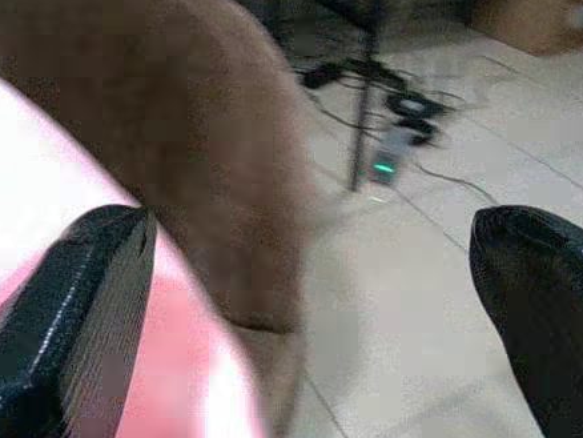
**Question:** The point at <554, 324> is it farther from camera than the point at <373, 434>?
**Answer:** No.

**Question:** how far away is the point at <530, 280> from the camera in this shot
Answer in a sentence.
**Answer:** The distance between the lens and the point at <530, 280> is 9 centimetres.

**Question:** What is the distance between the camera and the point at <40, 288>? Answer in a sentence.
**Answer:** The distance between the lens and the point at <40, 288> is 7 centimetres.

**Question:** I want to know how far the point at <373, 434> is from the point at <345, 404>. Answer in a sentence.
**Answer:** Measured point to point, the point at <373, 434> and the point at <345, 404> are 7 centimetres apart.

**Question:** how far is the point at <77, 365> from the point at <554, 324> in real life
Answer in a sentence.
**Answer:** The segment joining the point at <554, 324> and the point at <77, 365> has a length of 7 centimetres.

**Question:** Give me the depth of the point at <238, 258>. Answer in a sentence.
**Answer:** Judging by eye, the point at <238, 258> is 59 centimetres from the camera.

